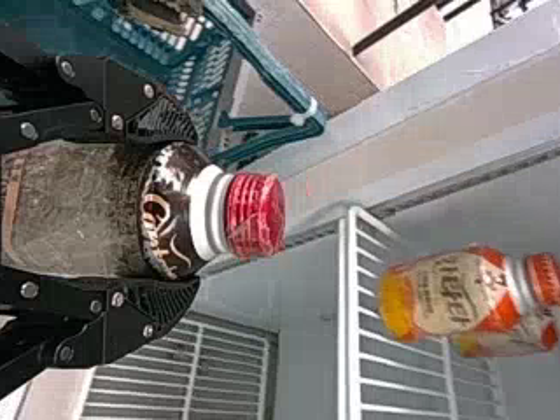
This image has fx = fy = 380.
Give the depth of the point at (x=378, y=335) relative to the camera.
Depth: 298 mm.
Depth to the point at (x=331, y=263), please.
Approximately 456 mm.
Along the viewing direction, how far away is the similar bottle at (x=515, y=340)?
Its depth is about 336 mm.
